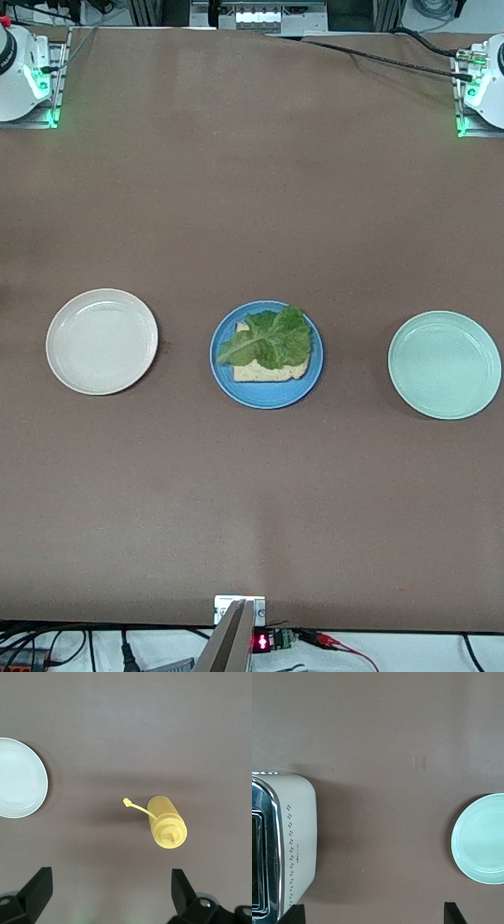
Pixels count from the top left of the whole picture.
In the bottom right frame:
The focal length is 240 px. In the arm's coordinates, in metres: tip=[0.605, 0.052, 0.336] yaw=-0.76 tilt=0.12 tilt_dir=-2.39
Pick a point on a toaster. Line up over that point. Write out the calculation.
Toaster: pixel (295, 847)
Where the gripper would land: (387, 816)
Error right in the picture ≈ -0.144 m
Error up in the picture ≈ -0.023 m
Picture right, in the arm's axes = (cos(yaw), sin(yaw)) = (cos(-0.76), sin(-0.76)) = (0.725, -0.689)
Picture up, in the arm's axes = (-sin(yaw), cos(yaw)) = (0.689, 0.725)
Move = error right × picture right + error up × picture up = -0.144 × (0.725, -0.689) + (-0.023) × (0.689, 0.725) = (-0.120, 0.083) m
Target = tip + move = (0.605, 0.052) + (-0.120, 0.083) = (0.485, 0.135) m
Length of the move = √((-0.120)² + 0.083²) = 0.146 m
Lined up already (within 0.02 m)? 0.146 ≥ 0.02, so no
